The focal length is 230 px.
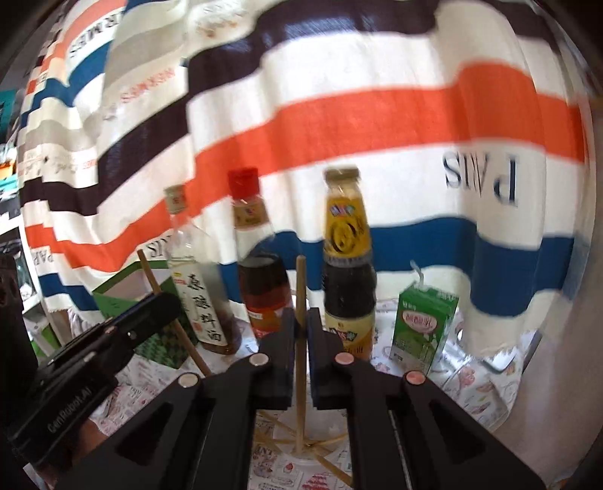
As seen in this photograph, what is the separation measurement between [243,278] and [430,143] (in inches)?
10.02

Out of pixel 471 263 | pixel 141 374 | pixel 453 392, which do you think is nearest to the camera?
pixel 471 263

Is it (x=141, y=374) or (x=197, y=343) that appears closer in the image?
(x=197, y=343)

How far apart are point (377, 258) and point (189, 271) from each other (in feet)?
0.757

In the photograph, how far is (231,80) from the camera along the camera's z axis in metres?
0.205

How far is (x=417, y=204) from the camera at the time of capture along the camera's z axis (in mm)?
217

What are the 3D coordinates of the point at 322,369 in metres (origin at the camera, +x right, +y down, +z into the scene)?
(0.008, 0.042, 0.077)

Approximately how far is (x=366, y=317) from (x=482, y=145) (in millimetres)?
197

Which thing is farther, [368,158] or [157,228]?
[157,228]

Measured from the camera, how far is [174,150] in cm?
28.5

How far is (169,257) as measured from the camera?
0.273 m

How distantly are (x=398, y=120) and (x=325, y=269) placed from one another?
166 millimetres

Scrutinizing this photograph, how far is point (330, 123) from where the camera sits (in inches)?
7.39

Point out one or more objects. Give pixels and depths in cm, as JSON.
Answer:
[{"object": "yellow-labelled dark sauce bottle", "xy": [349, 271], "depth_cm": 21.2}, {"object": "green drink carton", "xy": [424, 324], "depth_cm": 22.2}]

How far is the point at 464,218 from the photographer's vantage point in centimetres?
19.7

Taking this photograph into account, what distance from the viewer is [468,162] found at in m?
0.165

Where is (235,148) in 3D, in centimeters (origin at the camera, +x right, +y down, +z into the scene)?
(-7.6, -12.5, 24.5)

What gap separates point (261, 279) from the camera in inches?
10.12
